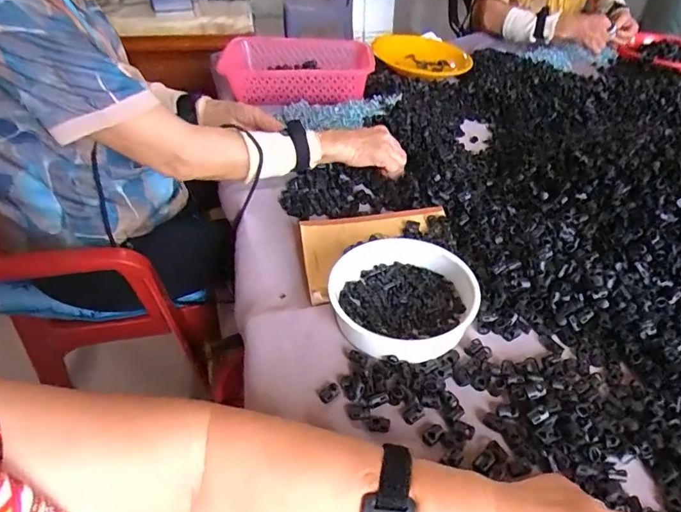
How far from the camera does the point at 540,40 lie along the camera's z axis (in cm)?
114.7

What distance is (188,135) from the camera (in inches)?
22.63

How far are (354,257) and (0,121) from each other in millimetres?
452

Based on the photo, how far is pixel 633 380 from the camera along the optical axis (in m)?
0.440

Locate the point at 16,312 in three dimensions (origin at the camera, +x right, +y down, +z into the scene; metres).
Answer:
(-0.495, 0.088, 0.743)

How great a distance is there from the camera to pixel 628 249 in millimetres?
535

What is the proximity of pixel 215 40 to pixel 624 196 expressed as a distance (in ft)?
4.472

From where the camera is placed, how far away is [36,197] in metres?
0.657

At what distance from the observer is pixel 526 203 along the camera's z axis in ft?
2.127

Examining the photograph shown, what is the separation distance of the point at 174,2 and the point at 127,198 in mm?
1081

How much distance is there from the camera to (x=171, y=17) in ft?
5.078

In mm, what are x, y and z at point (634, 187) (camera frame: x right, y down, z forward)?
(387, -91, 565)

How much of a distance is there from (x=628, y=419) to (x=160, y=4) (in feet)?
5.591

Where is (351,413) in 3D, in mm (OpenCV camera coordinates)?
(11, 150, 427)

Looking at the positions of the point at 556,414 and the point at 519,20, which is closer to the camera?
the point at 556,414

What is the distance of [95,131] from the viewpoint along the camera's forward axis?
54.8 cm

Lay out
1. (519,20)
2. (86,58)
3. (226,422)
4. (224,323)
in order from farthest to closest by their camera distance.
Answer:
1. (519,20)
2. (224,323)
3. (86,58)
4. (226,422)

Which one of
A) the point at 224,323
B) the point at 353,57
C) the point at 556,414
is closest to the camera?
the point at 556,414

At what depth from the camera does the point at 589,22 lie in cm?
107.2

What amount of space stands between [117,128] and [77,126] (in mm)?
42

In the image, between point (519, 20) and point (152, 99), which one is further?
point (519, 20)

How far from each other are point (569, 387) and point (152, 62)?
1643 mm

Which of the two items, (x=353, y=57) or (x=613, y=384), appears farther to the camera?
(x=353, y=57)
